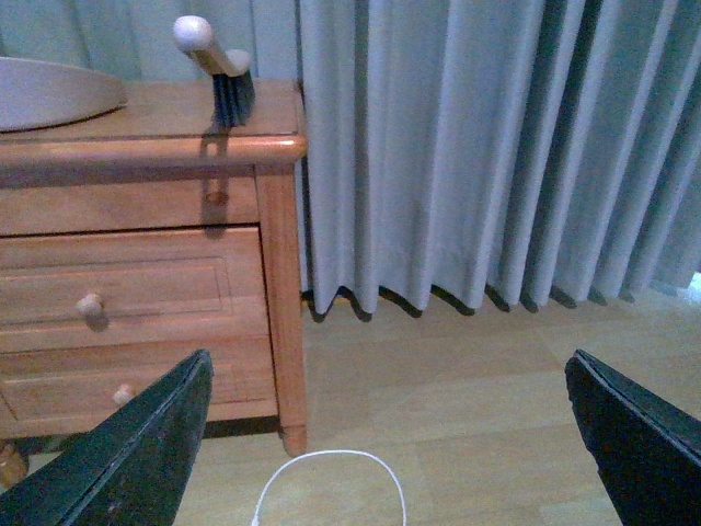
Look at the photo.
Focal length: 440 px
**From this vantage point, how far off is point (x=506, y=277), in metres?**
0.959 metres.

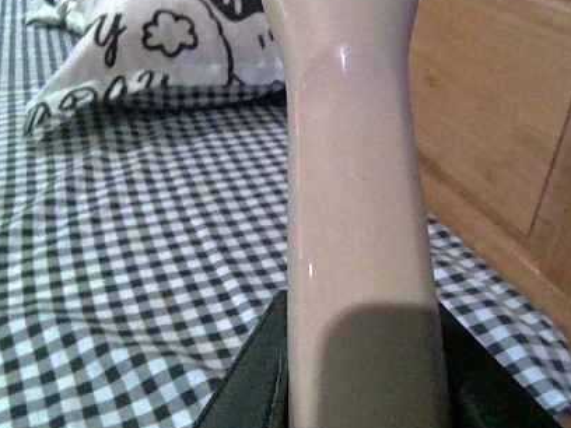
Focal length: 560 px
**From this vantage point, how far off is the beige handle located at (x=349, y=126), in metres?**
0.092 metres.

